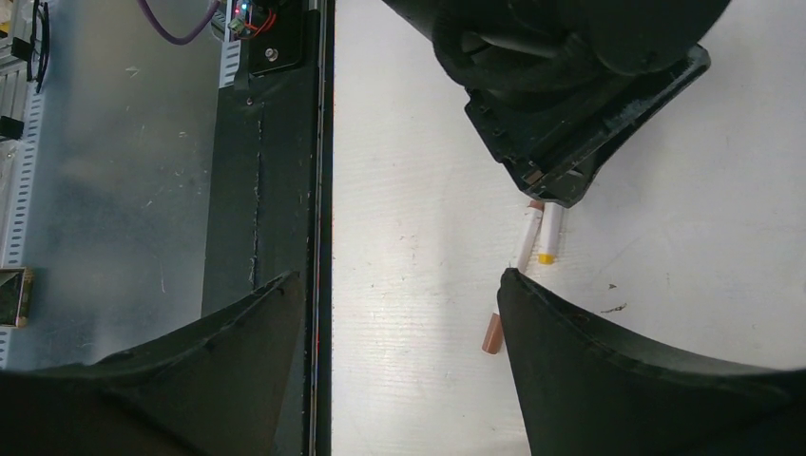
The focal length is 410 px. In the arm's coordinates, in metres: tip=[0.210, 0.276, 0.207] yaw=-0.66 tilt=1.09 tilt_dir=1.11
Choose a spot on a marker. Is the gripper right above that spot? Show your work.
Marker: pixel (532, 213)
Where the gripper would land: (487, 292)
Gap right in the picture ≈ 0.038 m
Gap up in the picture ≈ 0.060 m
Picture right, in the arm's axes = (cos(yaw), sin(yaw)) = (cos(-0.66), sin(-0.66)) = (0.790, -0.613)
Picture up, in the arm's axes = (-sin(yaw), cos(yaw)) = (0.613, 0.790)
Move = gap right × picture right + gap up × picture up = 0.038 × (0.790, -0.613) + 0.060 × (0.613, 0.790) = (0.067, 0.024) m
Target = tip + move = (0.210, 0.276) + (0.067, 0.024) = (0.277, 0.300) m
Length of the move = √(0.067² + 0.024²) = 0.071 m
Lined up (within 0.02 m)? 0.071 ≥ 0.02, so no
